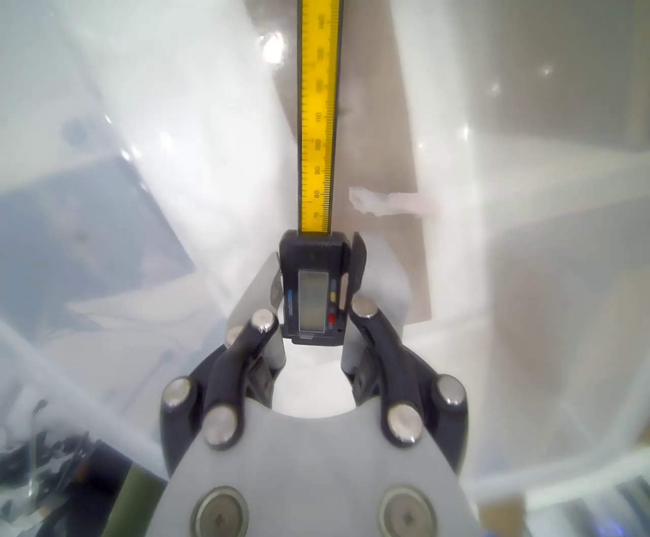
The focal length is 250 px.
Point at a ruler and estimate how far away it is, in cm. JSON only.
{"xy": [319, 17], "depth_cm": 7.6}
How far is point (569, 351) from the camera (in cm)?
19.6
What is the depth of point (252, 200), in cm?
14.0
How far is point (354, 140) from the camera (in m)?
0.123
